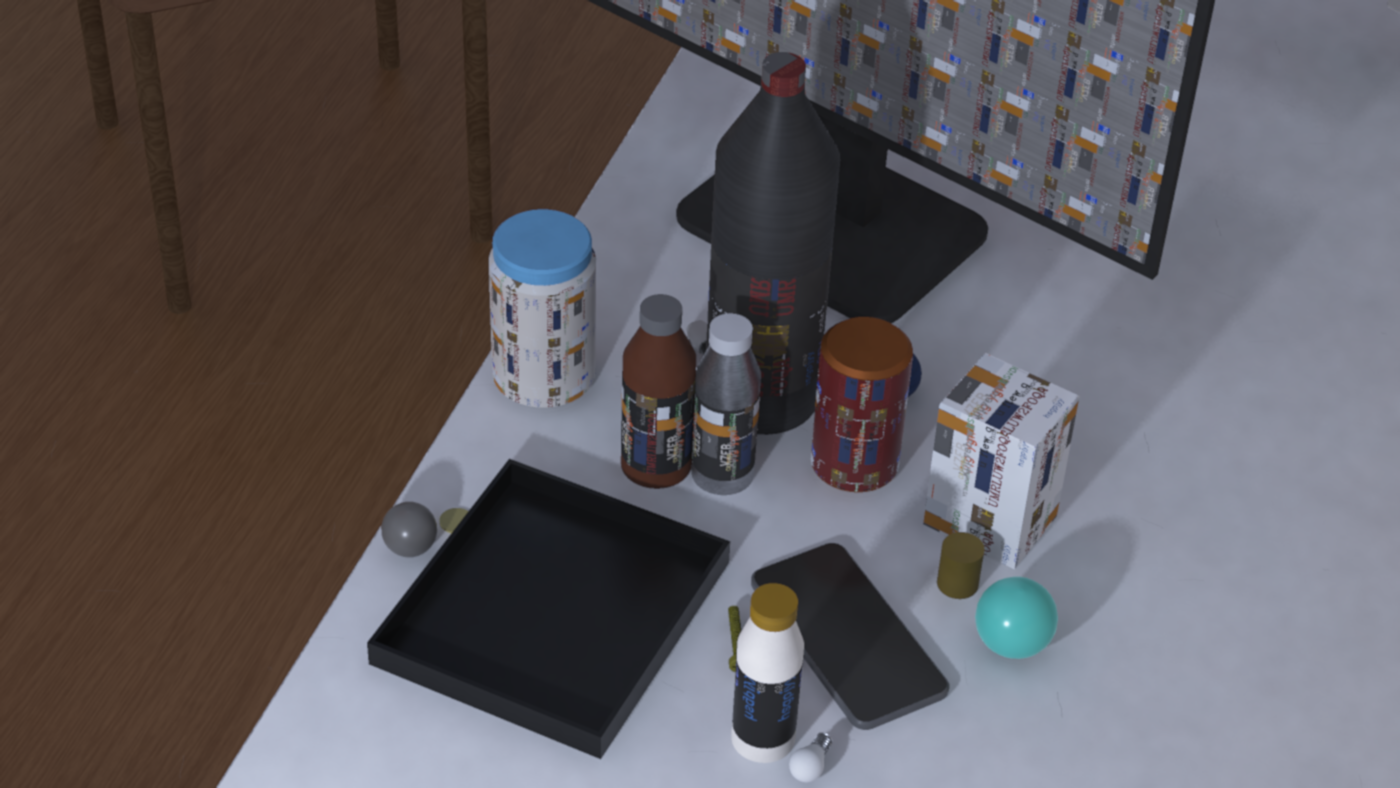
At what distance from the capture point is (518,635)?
1765 millimetres

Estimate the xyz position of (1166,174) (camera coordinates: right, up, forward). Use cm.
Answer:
(33.7, 15.8, 183.8)

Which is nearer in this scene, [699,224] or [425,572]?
[425,572]

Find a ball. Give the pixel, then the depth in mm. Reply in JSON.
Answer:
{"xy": [1016, 617], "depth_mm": 1731}

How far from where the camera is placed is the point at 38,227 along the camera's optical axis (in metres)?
3.142

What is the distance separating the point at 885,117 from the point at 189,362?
124.8cm

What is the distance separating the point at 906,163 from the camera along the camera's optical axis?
85.33 inches

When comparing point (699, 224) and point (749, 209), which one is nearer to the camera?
point (749, 209)

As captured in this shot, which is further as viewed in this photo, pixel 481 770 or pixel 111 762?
pixel 111 762

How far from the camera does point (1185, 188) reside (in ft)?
7.073

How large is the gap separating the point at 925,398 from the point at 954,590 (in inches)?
8.11

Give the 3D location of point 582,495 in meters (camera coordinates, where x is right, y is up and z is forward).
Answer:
(-0.085, -0.074, 1.846)

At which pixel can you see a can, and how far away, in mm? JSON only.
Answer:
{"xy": [861, 404], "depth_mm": 1814}

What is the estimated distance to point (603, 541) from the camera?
1833mm

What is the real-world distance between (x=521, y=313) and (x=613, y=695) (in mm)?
305

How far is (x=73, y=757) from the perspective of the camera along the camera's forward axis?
2552 mm

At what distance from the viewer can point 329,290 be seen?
3076 mm

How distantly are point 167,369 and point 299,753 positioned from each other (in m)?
1.353

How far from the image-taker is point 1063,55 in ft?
6.031
